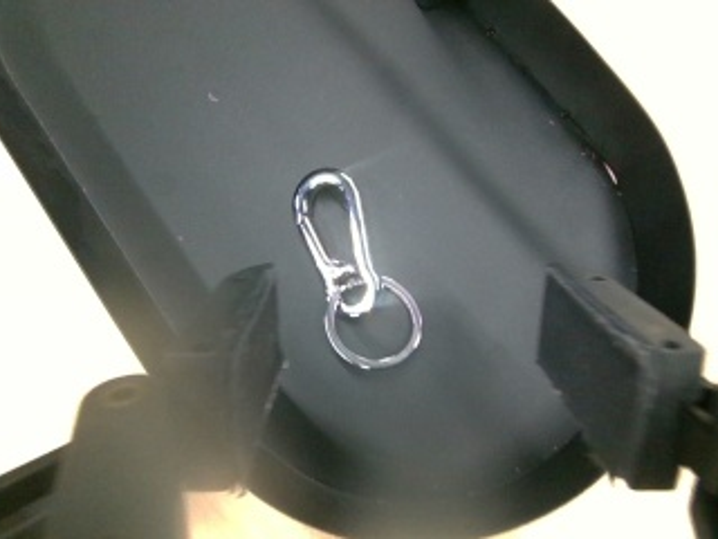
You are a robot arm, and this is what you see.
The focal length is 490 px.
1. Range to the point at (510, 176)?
Around 0.163 m.
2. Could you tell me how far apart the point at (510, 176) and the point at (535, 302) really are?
0.043 m or so.
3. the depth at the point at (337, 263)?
It's about 0.161 m away.
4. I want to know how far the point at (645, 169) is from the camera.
About 0.146 m from the camera.
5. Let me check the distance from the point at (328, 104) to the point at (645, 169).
About 0.104 m.
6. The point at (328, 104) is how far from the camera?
I'd estimate 0.170 m.
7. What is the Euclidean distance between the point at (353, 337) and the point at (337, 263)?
Around 0.025 m.
